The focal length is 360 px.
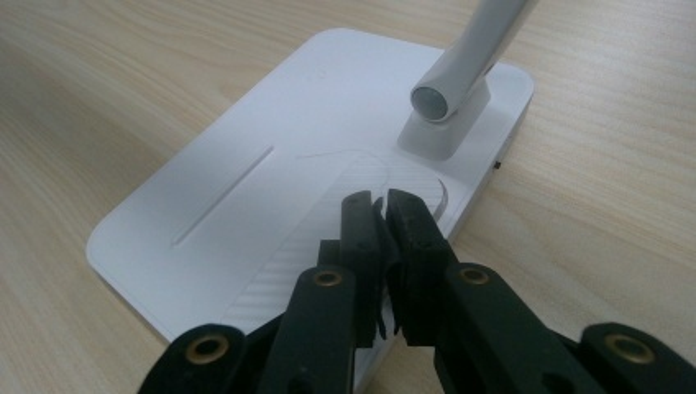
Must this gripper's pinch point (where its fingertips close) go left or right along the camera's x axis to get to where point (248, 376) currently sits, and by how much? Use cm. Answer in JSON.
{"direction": "left", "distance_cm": 2.5}

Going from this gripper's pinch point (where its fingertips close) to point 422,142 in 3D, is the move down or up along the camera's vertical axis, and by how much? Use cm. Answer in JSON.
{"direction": "up", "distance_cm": 2.7}

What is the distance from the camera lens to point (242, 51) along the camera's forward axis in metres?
0.225

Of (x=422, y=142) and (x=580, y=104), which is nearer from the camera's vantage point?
(x=422, y=142)

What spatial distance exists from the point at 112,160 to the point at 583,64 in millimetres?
248

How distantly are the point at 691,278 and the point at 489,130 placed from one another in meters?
0.082

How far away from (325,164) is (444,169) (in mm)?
46

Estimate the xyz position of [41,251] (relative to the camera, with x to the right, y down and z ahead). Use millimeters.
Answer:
(-135, 24, 157)

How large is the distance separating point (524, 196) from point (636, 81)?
0.093 meters

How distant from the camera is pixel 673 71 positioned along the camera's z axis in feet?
0.565

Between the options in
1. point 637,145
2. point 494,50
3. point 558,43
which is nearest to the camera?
point 494,50

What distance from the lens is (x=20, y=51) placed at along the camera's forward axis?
0.259 meters

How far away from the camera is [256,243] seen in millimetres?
126

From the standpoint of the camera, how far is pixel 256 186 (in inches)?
5.64

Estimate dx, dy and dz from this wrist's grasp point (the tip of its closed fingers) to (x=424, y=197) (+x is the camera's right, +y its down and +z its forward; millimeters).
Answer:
(18, -6, 14)

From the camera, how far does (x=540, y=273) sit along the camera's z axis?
0.410ft

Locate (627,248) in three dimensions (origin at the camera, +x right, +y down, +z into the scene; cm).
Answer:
(10.0, 1.8, 12.6)

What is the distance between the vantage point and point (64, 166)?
186 mm

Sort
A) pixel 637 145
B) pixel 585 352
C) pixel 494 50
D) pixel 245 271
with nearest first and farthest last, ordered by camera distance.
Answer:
pixel 585 352
pixel 494 50
pixel 245 271
pixel 637 145

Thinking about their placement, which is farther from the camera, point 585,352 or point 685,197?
point 685,197

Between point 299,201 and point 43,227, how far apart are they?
127 millimetres

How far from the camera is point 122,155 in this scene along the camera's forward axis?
0.607ft

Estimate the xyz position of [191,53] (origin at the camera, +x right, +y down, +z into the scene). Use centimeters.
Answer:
(-10.2, -9.4, 23.1)

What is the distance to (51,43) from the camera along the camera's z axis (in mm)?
261

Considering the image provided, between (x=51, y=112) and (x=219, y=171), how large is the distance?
0.474 feet

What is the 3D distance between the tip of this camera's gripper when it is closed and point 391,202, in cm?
1.6

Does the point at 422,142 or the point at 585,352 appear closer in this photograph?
the point at 585,352
